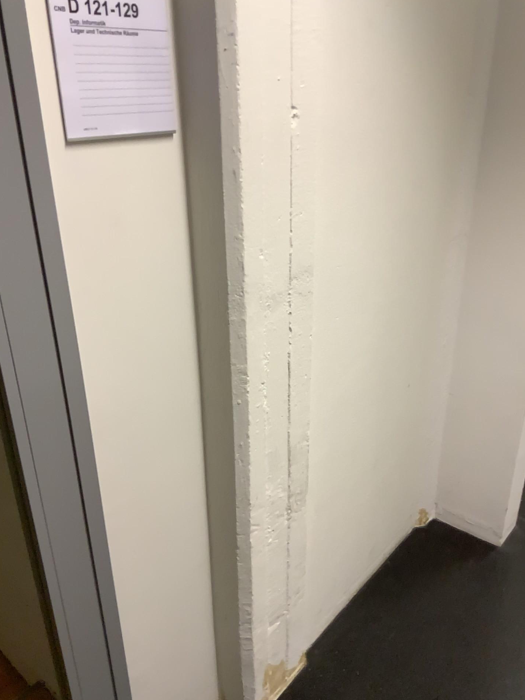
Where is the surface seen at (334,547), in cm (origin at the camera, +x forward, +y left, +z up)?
(175, -21, -59)

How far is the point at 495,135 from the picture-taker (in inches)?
66.4

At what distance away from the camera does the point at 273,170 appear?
1069 millimetres

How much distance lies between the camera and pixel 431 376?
1.99m

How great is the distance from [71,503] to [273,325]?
1.68 ft

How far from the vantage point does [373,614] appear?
1885 mm

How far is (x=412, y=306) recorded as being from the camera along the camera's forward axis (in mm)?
1742

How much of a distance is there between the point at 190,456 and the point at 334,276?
52 centimetres

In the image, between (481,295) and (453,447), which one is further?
(453,447)

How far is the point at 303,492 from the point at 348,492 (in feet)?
0.86

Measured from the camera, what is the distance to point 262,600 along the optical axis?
4.88 ft

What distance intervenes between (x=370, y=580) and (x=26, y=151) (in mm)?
1741

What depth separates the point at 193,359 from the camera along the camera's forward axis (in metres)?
1.22

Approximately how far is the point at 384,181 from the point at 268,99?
501 millimetres

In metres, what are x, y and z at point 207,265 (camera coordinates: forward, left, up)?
(1.12, 0.11, 0.16)

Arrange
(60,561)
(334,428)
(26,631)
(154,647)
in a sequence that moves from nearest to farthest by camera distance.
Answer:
1. (60,561)
2. (154,647)
3. (334,428)
4. (26,631)

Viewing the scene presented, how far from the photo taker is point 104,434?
42.8 inches

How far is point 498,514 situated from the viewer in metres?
2.09

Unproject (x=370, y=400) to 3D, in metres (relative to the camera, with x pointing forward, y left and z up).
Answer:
(1.68, -0.31, -0.15)

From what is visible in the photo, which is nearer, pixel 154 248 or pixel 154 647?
pixel 154 248

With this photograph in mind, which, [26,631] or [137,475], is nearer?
[137,475]

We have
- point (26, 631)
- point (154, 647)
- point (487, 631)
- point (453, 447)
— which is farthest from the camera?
point (453, 447)

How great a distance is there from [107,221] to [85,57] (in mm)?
245
